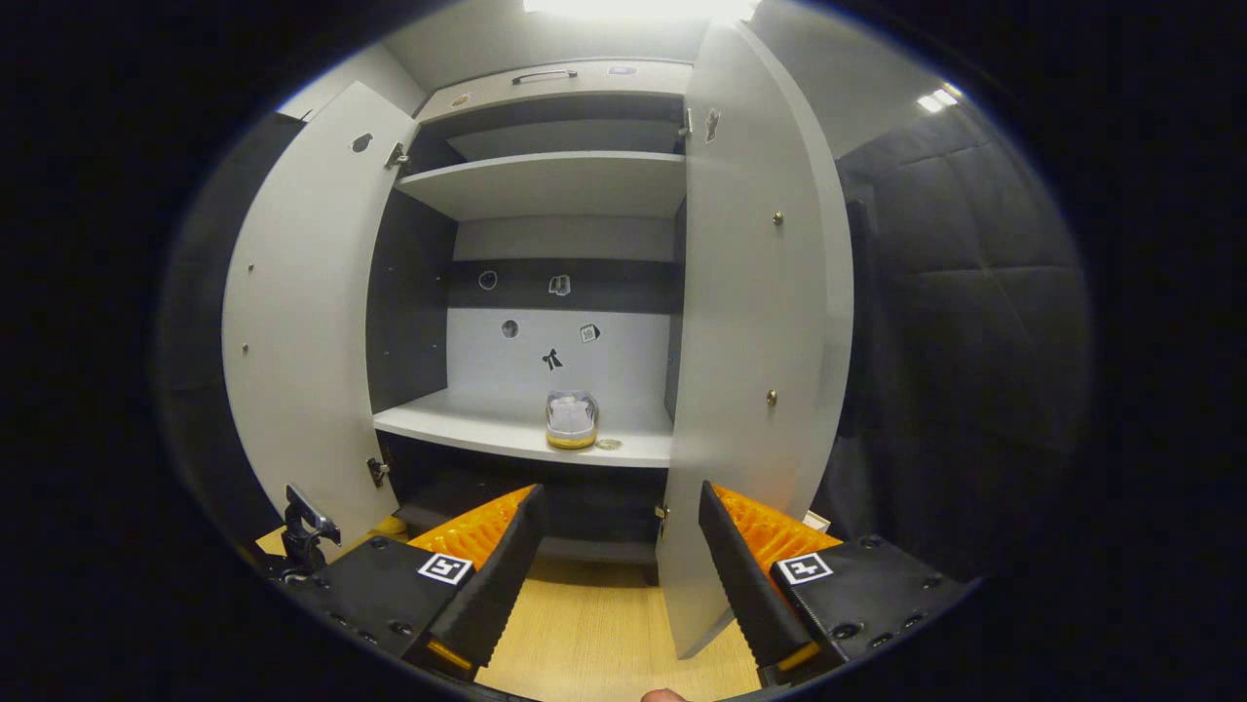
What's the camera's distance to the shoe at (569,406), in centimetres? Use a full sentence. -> The camera is separated from the shoe at (569,406) by 39.1 cm.
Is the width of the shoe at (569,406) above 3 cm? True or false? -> true
